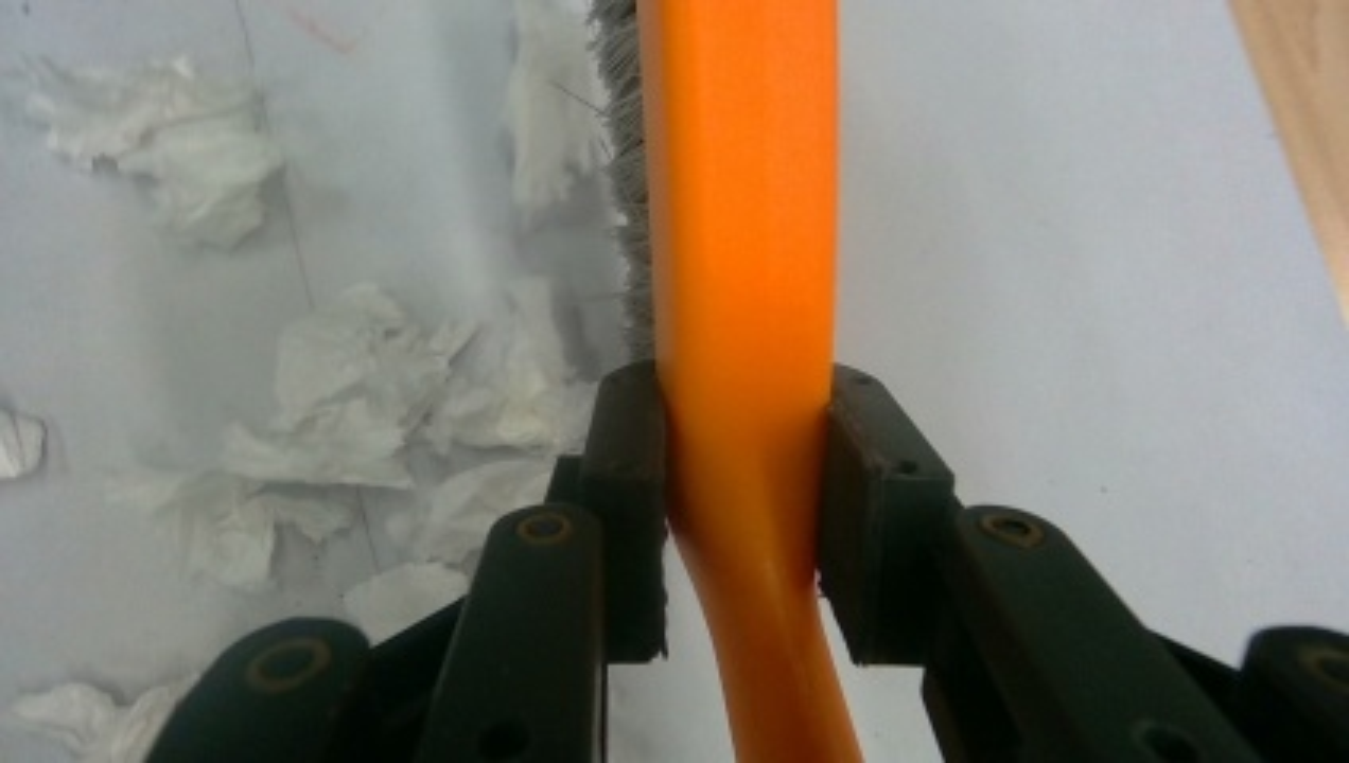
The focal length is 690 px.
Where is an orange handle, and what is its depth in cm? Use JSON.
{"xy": [736, 55], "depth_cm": 8.0}
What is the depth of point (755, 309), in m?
0.086
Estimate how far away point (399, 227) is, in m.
0.184
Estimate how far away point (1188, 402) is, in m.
0.207
